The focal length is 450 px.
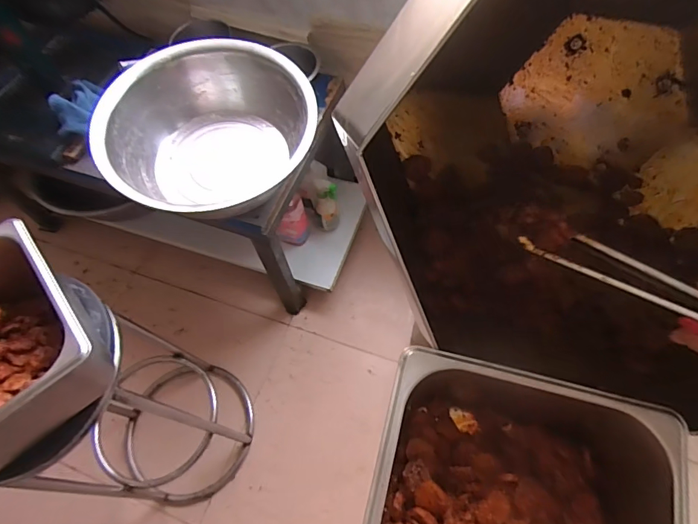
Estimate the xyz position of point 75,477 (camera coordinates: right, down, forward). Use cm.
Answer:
(-81.8, 64.2, 133.4)

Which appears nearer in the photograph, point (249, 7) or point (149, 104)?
point (149, 104)

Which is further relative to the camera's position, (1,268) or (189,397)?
(189,397)

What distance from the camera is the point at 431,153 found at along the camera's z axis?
2.124 ft

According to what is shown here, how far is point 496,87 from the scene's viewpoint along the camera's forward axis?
64.4cm

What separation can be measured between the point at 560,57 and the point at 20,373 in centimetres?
85.0

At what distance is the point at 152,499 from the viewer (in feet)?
3.758

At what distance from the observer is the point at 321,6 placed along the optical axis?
3.618 ft

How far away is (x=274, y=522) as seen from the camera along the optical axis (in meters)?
1.167

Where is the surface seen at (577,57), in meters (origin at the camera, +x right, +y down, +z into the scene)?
(0.306, -0.274, 0.600)

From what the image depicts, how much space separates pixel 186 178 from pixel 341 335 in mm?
661

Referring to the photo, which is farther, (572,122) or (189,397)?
(189,397)

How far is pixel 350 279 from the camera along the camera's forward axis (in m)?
1.437

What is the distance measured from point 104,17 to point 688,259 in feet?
4.502

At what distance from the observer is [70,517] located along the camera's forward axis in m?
1.218

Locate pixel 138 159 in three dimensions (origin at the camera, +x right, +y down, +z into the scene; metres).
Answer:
(-0.470, -0.228, 0.996)

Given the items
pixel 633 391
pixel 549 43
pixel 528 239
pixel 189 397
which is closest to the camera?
pixel 528 239

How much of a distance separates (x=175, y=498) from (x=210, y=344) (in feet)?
1.389

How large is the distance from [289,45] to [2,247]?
2.518 ft

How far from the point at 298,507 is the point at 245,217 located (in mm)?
794

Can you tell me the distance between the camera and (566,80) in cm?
61.5

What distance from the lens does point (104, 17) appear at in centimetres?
115.4

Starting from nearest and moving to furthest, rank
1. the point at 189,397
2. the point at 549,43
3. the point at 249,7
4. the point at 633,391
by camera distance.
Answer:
1. the point at 633,391
2. the point at 549,43
3. the point at 249,7
4. the point at 189,397
